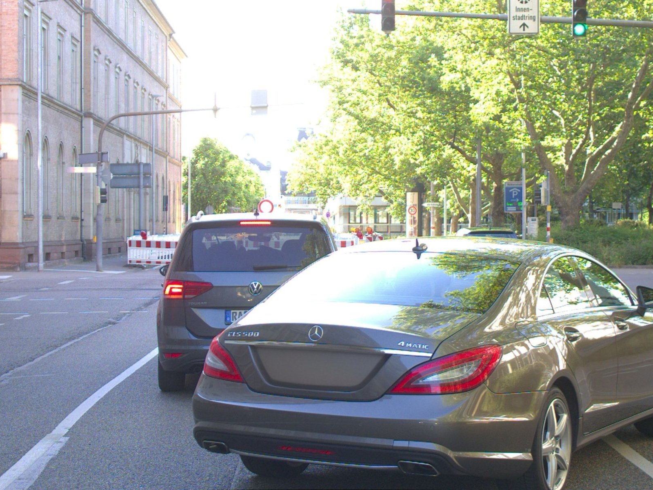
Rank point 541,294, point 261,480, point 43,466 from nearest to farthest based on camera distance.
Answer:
point 541,294 < point 261,480 < point 43,466

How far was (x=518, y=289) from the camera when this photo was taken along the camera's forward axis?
7342 mm

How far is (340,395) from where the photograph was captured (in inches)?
270

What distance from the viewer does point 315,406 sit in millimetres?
6883

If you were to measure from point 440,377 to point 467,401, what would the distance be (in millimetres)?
198

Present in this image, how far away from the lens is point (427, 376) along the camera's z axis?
6.59 meters

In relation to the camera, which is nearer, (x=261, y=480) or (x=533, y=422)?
(x=533, y=422)

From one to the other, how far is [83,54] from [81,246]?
7348 millimetres

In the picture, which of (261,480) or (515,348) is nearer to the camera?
(515,348)

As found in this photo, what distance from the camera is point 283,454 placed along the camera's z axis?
7.02 metres

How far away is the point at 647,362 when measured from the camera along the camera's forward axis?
874cm

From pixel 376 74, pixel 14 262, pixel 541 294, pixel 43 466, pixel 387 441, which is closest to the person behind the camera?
pixel 387 441

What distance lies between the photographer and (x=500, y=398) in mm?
6653

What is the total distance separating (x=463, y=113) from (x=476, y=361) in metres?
59.7

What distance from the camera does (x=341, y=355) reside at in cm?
693

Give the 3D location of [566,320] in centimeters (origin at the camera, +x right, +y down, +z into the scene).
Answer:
(133, 42, 780)

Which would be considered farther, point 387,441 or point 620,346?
point 620,346

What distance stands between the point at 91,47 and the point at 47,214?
11479mm

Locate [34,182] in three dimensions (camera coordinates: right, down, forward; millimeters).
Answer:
(-9301, -1974, 44407)

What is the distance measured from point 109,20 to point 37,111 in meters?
14.0

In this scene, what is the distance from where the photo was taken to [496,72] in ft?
184

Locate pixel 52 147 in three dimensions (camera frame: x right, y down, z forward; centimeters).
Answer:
(-874, -309, 4448)

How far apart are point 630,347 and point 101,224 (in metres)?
49.6
